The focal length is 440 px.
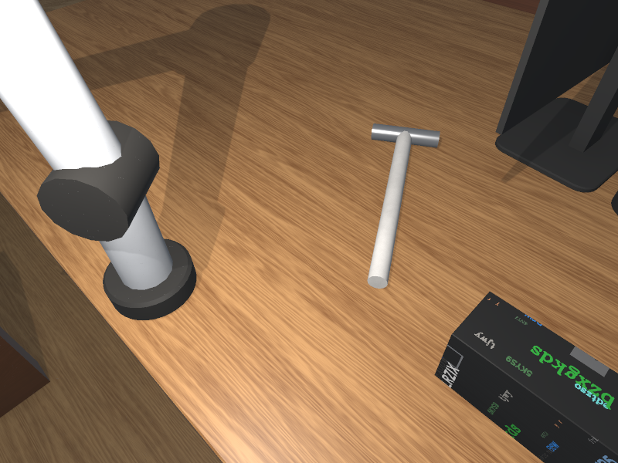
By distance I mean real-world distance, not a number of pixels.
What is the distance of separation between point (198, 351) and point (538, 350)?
0.347 meters

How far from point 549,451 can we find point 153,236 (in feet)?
1.436

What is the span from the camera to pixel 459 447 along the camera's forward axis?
421 millimetres

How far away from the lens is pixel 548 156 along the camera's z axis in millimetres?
697

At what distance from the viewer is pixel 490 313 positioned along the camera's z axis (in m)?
0.418

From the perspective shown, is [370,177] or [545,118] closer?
[370,177]

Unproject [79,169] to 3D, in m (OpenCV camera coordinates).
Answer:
(-0.199, -0.054, 0.380)

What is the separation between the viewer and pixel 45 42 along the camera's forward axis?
32.3 centimetres

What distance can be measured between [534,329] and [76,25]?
1.235m

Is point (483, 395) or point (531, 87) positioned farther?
point (531, 87)

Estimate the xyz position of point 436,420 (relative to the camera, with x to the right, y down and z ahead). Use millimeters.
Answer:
(127, 189, 438)

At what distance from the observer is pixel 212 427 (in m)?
0.440

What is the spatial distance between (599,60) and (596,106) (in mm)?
91

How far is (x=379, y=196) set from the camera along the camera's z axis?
0.660 meters

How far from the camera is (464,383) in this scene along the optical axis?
43.5 centimetres

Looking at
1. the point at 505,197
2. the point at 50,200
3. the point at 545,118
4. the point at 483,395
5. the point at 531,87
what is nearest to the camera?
the point at 50,200

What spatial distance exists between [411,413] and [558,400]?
0.139 meters

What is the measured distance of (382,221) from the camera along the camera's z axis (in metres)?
0.594

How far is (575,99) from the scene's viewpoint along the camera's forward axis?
0.823 m

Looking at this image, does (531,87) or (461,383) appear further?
(531,87)

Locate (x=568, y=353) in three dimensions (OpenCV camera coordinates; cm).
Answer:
(23.0, 10.8, 38.9)

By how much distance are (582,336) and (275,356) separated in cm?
34.7

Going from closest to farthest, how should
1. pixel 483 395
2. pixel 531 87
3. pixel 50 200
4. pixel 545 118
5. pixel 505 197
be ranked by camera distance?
pixel 50 200, pixel 483 395, pixel 531 87, pixel 505 197, pixel 545 118
